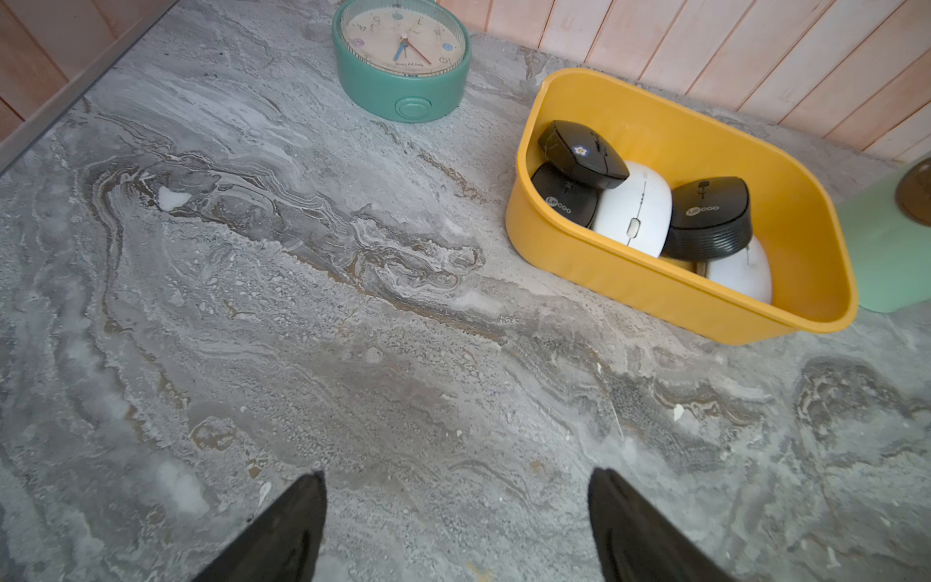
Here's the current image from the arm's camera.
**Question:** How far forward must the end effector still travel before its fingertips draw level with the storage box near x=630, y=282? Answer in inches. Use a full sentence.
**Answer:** The forward distance from the fingertips along the tool axis to the storage box near x=630, y=282 is 5.7 inches.

